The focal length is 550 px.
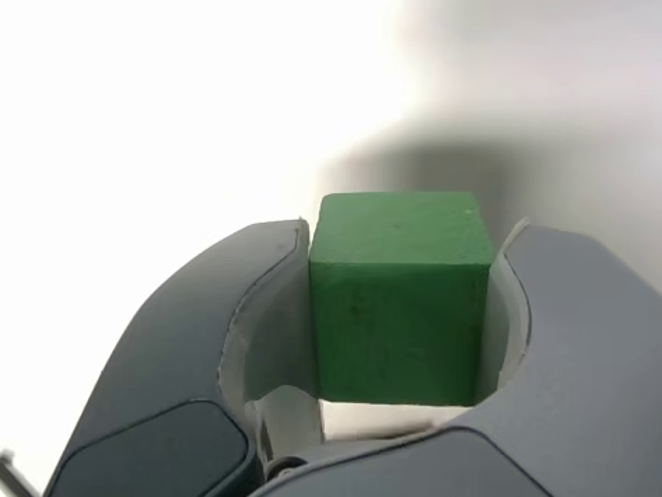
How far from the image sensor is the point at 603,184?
22.0 cm

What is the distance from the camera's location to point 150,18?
0.20 m

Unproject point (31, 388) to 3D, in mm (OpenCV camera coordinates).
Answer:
(-172, 80, 301)

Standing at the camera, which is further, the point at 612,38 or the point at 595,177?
the point at 595,177

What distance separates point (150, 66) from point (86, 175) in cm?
5.8

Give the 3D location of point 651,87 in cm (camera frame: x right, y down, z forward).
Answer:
(11.4, -5.7, 20.2)

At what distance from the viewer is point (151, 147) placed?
0.23 meters

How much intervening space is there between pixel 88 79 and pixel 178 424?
185mm

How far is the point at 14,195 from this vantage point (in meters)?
0.24

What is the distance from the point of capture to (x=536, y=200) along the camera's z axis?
0.23m

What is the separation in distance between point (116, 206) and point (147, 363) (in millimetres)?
177

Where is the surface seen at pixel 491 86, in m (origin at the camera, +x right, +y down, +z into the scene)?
(0.059, -0.059, 0.205)

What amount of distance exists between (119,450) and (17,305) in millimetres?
245

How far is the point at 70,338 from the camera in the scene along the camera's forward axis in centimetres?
28.0

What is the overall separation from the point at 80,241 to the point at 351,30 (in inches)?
6.07

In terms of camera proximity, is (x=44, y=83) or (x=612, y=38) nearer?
(x=612, y=38)

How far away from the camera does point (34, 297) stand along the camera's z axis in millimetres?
269

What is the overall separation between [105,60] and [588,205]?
0.20 m

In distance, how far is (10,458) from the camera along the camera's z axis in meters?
0.33

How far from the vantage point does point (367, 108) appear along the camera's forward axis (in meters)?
0.21
